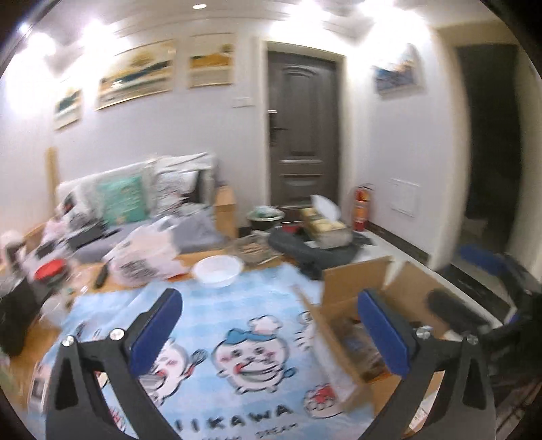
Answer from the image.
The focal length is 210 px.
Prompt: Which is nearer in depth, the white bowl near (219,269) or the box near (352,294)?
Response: The box.

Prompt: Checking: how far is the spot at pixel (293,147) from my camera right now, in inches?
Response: 81.3 in.

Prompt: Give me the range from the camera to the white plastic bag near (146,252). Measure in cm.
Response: 48.3 cm.

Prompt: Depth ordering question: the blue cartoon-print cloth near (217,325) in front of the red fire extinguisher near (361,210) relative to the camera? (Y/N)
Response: Y.

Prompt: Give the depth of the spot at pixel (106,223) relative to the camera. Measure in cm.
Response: 136.2 cm.

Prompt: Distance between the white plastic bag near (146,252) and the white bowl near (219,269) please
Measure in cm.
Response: 22.0 cm.

